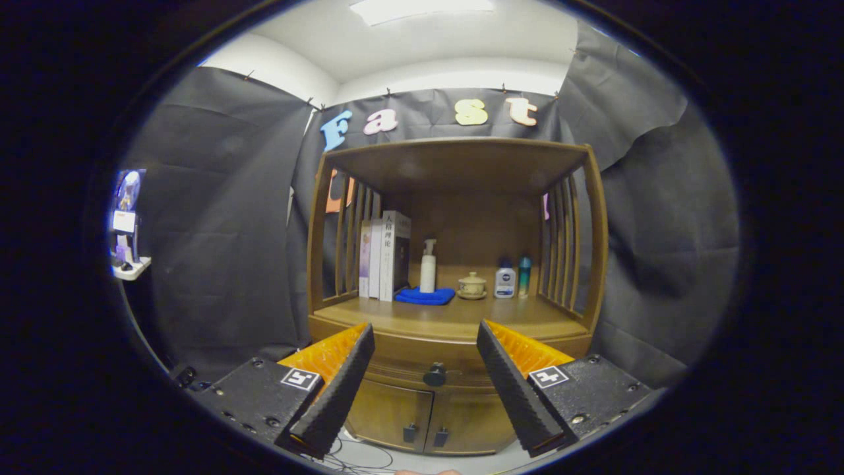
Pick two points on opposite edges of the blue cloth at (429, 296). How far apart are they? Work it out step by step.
Real size ≈ 14.9 cm
Edge pixels: (396, 295), (453, 297)
Size in pixels = √((453 − 396)² + (297 − 295)²) = 57 px
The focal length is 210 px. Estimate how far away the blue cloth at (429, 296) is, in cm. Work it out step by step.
Distance = focal length × real size / size in pixels = 210 × 14.9 / 57 = 54.9 cm
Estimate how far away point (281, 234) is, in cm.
102.1
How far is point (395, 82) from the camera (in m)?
1.286
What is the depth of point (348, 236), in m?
0.524
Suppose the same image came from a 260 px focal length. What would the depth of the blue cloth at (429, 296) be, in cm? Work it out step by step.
Distance = focal length × real size / size in pixels = 260 × 14.9 / 57 = 68.0 cm
